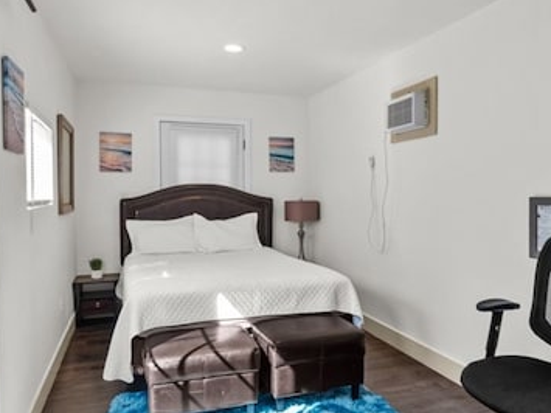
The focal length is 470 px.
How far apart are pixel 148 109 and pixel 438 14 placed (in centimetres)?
317

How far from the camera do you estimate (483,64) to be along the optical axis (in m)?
2.83

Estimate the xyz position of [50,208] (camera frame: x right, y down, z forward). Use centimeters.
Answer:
(-151, 1, 328)

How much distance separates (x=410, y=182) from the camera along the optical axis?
3.57 meters

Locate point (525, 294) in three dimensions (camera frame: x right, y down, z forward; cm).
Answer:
(139, 49, 255)

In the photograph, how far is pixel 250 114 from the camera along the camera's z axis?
533 centimetres

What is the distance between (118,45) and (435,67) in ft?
7.80

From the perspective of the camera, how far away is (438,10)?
2.85m

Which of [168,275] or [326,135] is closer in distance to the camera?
[168,275]

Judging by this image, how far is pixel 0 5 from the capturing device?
2.13 m

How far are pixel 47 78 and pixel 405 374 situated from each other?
10.4ft

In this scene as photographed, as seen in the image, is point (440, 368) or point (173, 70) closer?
point (440, 368)

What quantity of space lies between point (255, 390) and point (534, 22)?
2.54 metres

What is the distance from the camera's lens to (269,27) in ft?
10.5

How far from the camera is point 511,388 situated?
1813mm

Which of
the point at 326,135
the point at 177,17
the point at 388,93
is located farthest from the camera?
the point at 326,135

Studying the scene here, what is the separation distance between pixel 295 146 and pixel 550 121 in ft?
10.9

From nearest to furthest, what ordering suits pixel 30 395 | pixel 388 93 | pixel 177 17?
1. pixel 30 395
2. pixel 177 17
3. pixel 388 93

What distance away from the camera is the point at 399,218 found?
3.72 metres

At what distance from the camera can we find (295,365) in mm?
2682

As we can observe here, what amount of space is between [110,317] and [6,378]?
2507mm

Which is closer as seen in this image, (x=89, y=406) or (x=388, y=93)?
(x=89, y=406)

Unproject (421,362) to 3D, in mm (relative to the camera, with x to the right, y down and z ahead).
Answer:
(1077, 1145, 3413)
